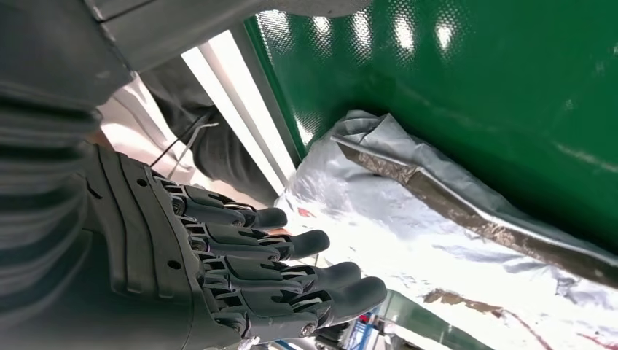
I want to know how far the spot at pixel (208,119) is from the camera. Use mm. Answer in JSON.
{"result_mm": 620}
